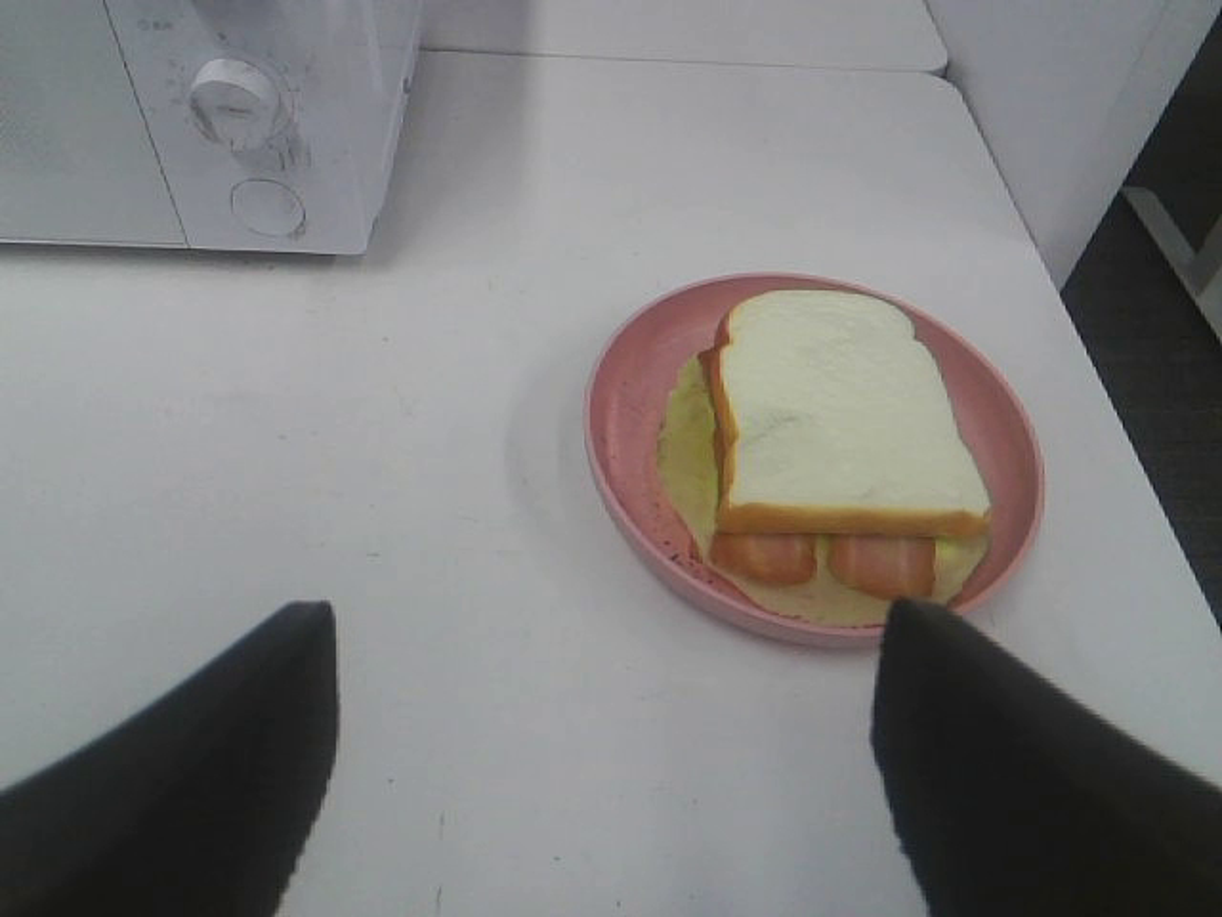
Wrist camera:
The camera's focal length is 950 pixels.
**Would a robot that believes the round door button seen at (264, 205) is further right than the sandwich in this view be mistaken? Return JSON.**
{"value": "yes"}

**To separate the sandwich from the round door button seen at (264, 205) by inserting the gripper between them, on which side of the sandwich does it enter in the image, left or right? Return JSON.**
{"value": "left"}

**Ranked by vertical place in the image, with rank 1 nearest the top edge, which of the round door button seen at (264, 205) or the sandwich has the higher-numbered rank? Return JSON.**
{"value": "the sandwich"}

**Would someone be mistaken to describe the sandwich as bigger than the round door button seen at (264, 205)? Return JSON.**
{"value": "no"}

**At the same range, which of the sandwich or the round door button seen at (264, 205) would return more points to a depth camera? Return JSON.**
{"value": "the sandwich"}

